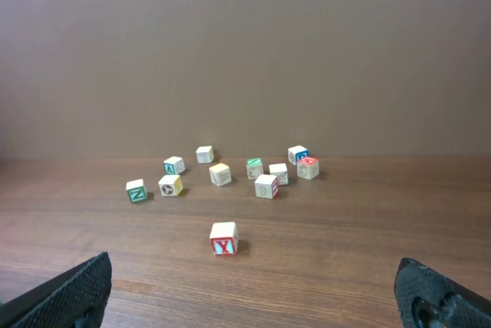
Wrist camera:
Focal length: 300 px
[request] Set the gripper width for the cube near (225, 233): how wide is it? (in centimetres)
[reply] 3.5 centimetres.
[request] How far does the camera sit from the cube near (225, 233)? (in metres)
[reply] 0.380 metres.
